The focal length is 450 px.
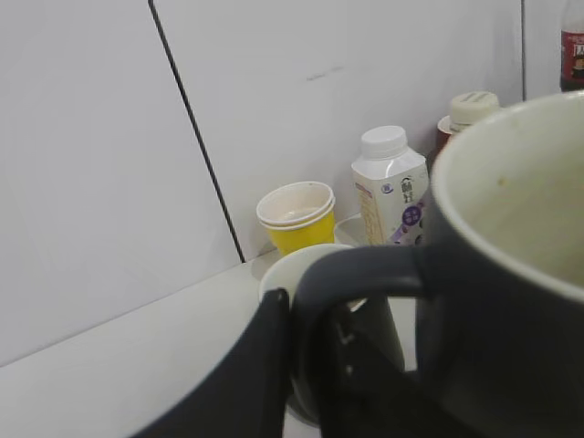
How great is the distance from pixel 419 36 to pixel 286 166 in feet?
0.656

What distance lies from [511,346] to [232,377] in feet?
0.149

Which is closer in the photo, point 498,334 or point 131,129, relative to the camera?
point 498,334

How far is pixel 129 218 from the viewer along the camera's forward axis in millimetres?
426

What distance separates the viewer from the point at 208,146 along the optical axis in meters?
0.433

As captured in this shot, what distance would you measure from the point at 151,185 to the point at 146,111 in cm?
6.9

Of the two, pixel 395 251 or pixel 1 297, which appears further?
pixel 1 297

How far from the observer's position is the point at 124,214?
0.423 meters

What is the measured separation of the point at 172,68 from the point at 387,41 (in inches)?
8.78

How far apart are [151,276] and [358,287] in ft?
1.318

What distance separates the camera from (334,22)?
0.440 m

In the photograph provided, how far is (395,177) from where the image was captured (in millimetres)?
387

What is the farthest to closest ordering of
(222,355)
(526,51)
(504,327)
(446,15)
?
(526,51) > (446,15) > (222,355) > (504,327)

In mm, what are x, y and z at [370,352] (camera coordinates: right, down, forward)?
(15, 28, 86)

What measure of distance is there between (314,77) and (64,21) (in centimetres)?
22.3

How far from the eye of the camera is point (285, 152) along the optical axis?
468 mm

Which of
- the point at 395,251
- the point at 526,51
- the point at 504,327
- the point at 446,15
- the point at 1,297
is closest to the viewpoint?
the point at 504,327

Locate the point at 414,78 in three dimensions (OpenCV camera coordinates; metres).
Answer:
(0.136, -0.139, 0.501)

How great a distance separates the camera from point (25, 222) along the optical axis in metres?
0.392

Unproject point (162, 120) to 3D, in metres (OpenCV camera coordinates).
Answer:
(-0.117, -0.075, 0.408)

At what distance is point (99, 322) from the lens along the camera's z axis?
1.483 ft

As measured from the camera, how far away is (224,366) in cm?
8.1

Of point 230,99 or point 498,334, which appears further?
point 230,99
